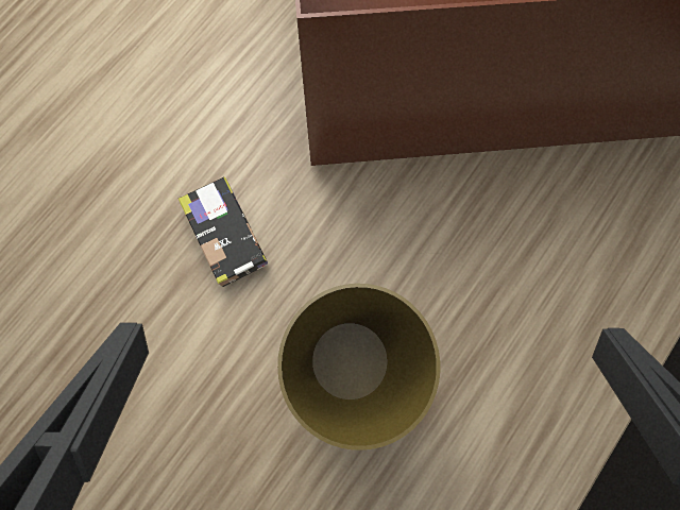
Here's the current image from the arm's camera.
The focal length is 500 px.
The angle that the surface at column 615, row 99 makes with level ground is 90 deg.
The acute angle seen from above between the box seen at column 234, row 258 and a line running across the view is 63 deg.
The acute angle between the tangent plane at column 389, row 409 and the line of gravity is 6 deg.
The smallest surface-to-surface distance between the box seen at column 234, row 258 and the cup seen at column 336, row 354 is 5.4 centimeters.
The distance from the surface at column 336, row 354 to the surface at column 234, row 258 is 8.9 centimeters.
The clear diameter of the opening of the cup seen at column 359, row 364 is 6.8 centimeters.
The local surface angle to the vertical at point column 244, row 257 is 90 deg.
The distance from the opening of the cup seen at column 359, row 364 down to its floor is 9.9 centimeters.
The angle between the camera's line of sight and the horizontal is 79 deg.
